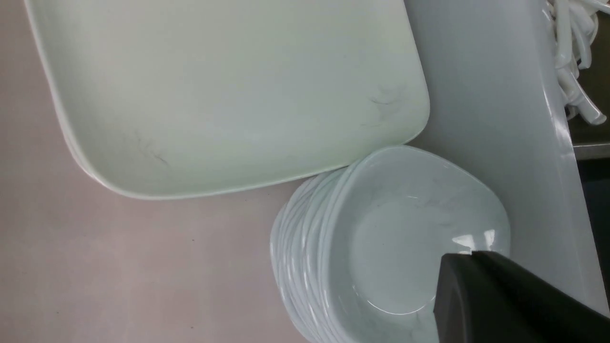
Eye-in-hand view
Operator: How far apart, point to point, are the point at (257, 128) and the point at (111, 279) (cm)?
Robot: 13.8 centimeters
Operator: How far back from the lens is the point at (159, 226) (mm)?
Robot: 298 millimeters
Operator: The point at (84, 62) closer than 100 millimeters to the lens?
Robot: no
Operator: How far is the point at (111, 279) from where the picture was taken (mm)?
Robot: 282 millimeters
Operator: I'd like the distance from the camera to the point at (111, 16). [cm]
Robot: 24.4 centimeters
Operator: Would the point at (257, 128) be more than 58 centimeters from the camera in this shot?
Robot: no
